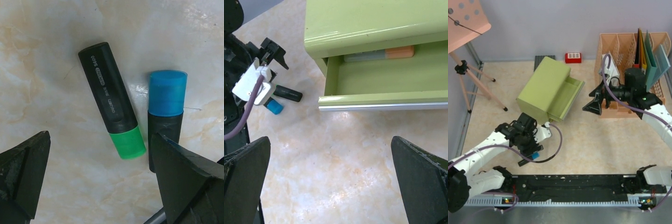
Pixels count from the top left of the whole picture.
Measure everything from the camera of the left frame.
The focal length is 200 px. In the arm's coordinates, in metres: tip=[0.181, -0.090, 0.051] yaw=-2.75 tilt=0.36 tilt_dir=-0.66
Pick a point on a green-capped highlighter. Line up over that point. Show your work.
Green-capped highlighter: at (110, 100)
Where the gripper would land: (104, 120)
Offset right in the picture ≈ 0.004 m
Offset up in the picture ≈ 0.019 m
Picture right, in the arm's axes = (cos(yaw), sin(yaw)) = (cos(-2.75), sin(-2.75)) = (-0.924, -0.382)
Picture up, in the arm's axes = (-sin(yaw), cos(yaw)) = (0.382, -0.924)
Move = offset right × picture right + offset up × picture up = 0.004 × (-0.924, -0.382) + 0.019 × (0.382, -0.924) = (0.004, -0.019) m
New position = tip + move = (0.181, -0.090) + (0.004, -0.019) = (0.185, -0.109) m
Distance to move = √(0.004² + (-0.019)²) = 0.019 m
Lined up before moving (within 0.02 m)? 0.019 < 0.02, so yes
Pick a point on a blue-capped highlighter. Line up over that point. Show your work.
Blue-capped highlighter: at (166, 105)
Where the gripper would land: (104, 120)
Offset right in the picture ≈ 0.047 m
Offset up in the picture ≈ 0.020 m
Picture right, in the arm's axes = (cos(yaw), sin(yaw)) = (cos(-2.75), sin(-2.75)) = (-0.924, -0.382)
Picture up, in the arm's axes = (-sin(yaw), cos(yaw)) = (0.382, -0.924)
Move = offset right × picture right + offset up × picture up = 0.047 × (-0.924, -0.382) + 0.020 × (0.382, -0.924) = (-0.036, -0.036) m
New position = tip + move = (0.181, -0.090) + (-0.036, -0.036) = (0.145, -0.126) m
Distance to move = √((-0.036)² + (-0.036)²) = 0.051 m
Lined up before moving (within 0.02 m)? 0.051 ≥ 0.02, so no
